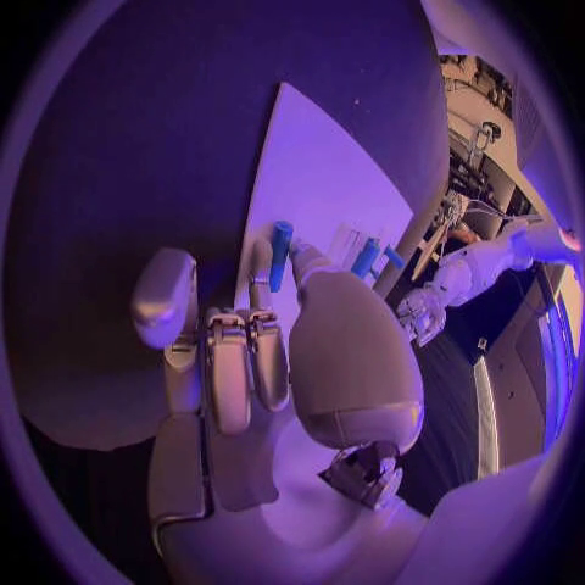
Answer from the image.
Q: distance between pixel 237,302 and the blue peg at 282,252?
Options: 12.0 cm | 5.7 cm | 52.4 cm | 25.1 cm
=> 5.7 cm
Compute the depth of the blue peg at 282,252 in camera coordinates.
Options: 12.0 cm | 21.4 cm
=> 12.0 cm
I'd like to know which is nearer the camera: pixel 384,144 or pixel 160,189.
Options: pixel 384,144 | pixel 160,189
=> pixel 160,189
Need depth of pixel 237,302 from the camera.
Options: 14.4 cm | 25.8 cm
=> 14.4 cm
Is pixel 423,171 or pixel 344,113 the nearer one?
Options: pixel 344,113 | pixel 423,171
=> pixel 344,113
